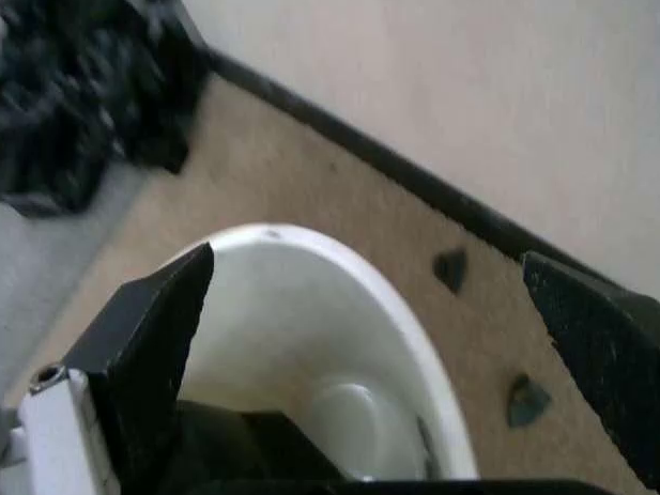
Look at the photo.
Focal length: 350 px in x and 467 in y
Find the distance between the surface at (565, 18) and the surface at (654, 376).
[A] 15 centimeters
[B] 11 centimeters
[C] 31 centimeters
[D] 22 centimeters

D

Seen from the camera, which is farther off, the surface at (152, 248) or the surface at (279, 249)?
[A] the surface at (152, 248)
[B] the surface at (279, 249)

A

What's the z-distance of the surface at (654, 376) from the camera?
[A] 5 centimeters
[B] 3 centimeters
[C] 2 centimeters
[D] 7 centimeters

D

Along the viewing direction, how far away is the surface at (565, 18)?
[A] 13 centimeters
[B] 22 centimeters
[C] 38 centimeters
[D] 67 centimeters

B

depth from camera for the surface at (355, 227)
[A] 52 centimeters
[B] 198 centimeters
[C] 27 centimeters
[D] 102 centimeters

A

Find the real distance, not the image one, between the surface at (279, 249) and the surface at (233, 202).
[A] 180 centimeters
[B] 110 centimeters
[C] 41 centimeters
[D] 67 centimeters

C

